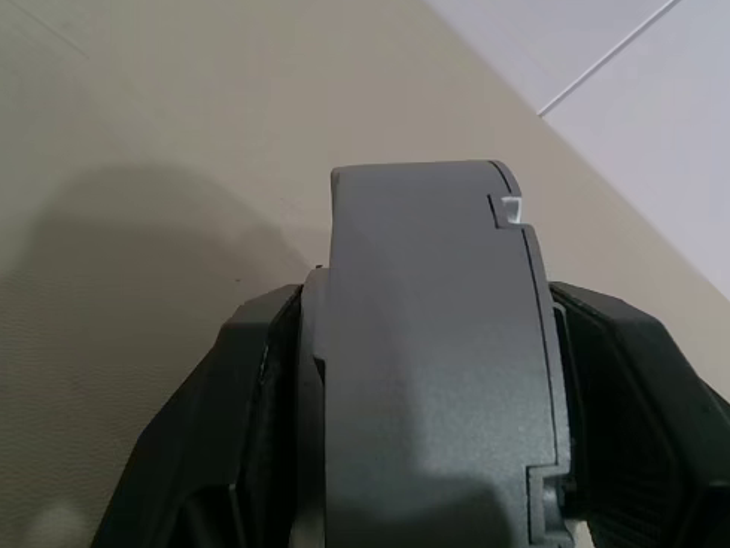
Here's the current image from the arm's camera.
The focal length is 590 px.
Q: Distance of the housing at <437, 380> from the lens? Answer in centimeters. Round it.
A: I'd say 7 cm.
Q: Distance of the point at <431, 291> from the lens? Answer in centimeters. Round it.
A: I'd say 8 cm.
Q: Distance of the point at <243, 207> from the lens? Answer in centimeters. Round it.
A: I'd say 15 cm.
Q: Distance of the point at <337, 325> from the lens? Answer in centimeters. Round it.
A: I'd say 7 cm.
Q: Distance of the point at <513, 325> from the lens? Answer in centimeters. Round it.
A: I'd say 7 cm.
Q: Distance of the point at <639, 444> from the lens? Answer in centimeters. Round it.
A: I'd say 6 cm.
